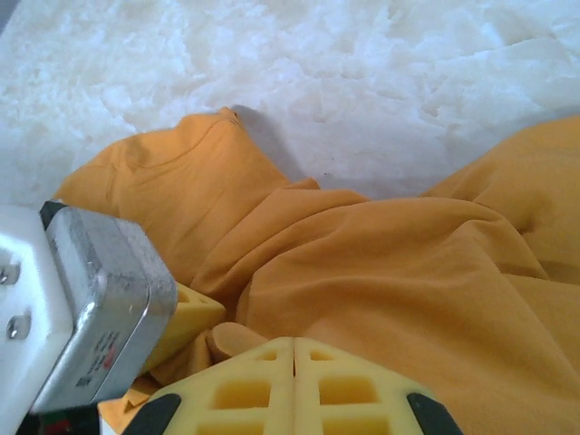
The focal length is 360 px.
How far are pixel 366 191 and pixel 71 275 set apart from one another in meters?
0.219

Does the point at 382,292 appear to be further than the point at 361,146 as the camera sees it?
No

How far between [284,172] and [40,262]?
0.735ft

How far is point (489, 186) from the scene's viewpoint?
7.60 inches

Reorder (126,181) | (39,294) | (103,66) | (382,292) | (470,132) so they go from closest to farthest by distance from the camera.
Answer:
(39,294)
(382,292)
(470,132)
(126,181)
(103,66)

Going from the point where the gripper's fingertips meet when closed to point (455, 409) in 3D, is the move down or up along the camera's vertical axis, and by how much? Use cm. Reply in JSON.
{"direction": "down", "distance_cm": 3.4}

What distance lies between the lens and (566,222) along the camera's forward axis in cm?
17.6

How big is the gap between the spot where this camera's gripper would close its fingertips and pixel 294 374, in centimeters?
2.3

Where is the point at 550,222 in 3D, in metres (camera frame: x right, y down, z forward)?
(0.132, 0.001, 0.179)

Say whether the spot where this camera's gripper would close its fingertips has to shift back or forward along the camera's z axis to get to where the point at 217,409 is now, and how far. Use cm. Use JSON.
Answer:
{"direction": "back", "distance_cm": 2.8}

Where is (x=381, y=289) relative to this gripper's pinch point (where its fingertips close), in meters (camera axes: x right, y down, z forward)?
(0.043, -0.003, 0.075)

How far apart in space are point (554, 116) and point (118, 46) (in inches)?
16.65

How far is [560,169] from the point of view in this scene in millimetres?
180

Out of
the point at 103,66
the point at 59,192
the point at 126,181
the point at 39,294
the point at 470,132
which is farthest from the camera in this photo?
the point at 103,66

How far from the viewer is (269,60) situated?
327mm

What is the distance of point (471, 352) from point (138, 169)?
265mm

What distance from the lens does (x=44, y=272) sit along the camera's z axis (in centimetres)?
8.0

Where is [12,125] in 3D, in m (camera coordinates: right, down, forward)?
(-0.329, -0.113, 0.417)

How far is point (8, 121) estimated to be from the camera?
16.60 inches

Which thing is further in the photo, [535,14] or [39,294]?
[535,14]

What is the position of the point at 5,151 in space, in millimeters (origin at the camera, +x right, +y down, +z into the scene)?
(-329, -81, 408)

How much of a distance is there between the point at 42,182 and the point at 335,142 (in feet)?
1.037

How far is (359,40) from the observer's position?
30.4cm

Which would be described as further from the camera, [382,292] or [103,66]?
[103,66]

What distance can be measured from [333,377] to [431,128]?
24.0cm

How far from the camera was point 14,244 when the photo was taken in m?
0.086

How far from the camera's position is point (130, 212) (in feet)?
0.912
